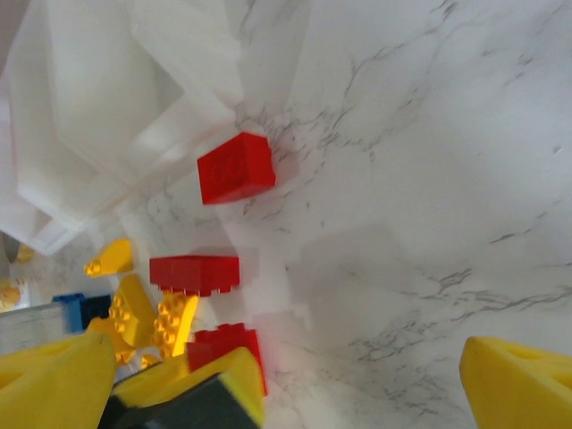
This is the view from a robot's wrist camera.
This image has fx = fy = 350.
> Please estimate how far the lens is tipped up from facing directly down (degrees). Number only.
41
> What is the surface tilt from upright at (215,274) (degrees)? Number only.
1
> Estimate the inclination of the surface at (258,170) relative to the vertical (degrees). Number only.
0
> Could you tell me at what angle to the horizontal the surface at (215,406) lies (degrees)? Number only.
86
